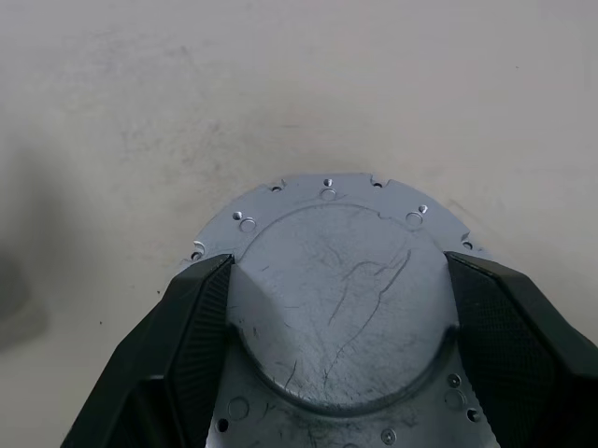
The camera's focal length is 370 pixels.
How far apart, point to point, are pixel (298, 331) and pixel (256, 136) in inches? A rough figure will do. 4 in
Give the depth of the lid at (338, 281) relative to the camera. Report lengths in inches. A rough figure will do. 4 in
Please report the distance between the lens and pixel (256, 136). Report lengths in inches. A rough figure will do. 7 in
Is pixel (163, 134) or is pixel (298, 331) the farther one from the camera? pixel (163, 134)
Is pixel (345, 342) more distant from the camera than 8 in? nope
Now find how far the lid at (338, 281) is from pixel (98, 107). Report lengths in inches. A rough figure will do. 6 in
